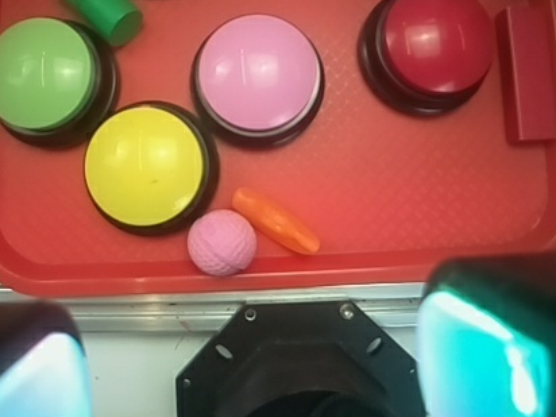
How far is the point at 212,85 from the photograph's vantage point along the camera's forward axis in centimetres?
26.3

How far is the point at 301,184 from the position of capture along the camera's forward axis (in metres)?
0.294

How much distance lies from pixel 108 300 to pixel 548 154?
313mm

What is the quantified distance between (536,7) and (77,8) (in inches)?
12.37

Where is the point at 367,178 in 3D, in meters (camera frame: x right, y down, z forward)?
(0.060, -0.019, 0.297)

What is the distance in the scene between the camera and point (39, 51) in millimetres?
257

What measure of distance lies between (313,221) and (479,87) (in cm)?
14.1

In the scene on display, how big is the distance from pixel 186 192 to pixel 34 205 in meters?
0.113

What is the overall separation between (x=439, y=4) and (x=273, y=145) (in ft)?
0.447

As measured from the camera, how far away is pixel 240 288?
0.282 meters

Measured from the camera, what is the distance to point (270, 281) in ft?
0.924

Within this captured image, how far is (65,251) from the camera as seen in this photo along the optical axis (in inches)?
11.46

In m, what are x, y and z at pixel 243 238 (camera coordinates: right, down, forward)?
(-0.020, 0.018, 0.269)

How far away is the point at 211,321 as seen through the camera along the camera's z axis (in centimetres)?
29.6

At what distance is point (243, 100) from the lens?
26.3 centimetres

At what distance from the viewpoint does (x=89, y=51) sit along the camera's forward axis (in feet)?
0.861

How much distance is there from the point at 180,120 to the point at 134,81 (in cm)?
5.8

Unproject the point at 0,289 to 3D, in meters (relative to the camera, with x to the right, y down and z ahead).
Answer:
(-0.189, 0.056, 0.294)
